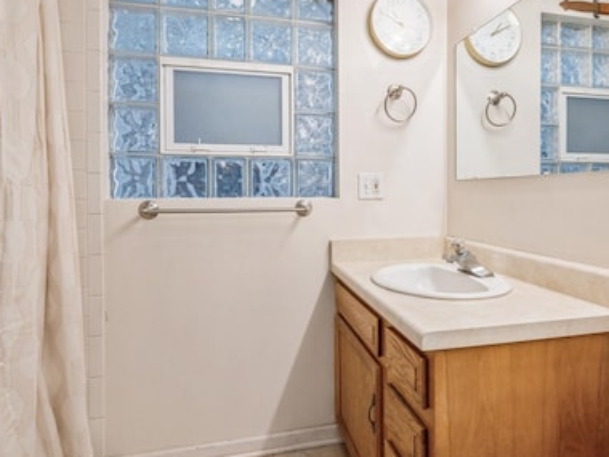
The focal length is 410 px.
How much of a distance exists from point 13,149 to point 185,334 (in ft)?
2.93

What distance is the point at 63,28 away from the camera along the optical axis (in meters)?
1.53

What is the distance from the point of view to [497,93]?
4.73 feet

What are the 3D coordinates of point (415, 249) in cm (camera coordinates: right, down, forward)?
(51, 9, 183)

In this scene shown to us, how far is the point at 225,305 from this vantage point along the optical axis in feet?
5.78

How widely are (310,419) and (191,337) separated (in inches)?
24.8

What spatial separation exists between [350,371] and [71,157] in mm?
1310

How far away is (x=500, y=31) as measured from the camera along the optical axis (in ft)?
4.54

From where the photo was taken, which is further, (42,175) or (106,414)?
(106,414)

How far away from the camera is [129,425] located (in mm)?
1756

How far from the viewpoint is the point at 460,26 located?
1652 mm

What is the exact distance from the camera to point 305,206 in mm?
1715

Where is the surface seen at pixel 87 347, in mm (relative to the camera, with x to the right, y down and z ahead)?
(-813, 439, 1685)

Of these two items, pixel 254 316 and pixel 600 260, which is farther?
pixel 254 316

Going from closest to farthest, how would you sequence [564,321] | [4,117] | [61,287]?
[564,321], [4,117], [61,287]

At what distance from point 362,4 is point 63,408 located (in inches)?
76.0

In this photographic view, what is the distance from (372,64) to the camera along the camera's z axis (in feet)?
5.67

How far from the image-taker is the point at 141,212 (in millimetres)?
1640

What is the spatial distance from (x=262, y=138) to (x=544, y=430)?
1.41 metres

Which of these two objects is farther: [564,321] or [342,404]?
[342,404]

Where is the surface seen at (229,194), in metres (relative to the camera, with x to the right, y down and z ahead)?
(-0.31, -0.15, 1.80)

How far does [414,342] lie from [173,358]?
1.14 metres

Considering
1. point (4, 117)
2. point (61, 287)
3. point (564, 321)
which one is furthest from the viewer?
point (61, 287)
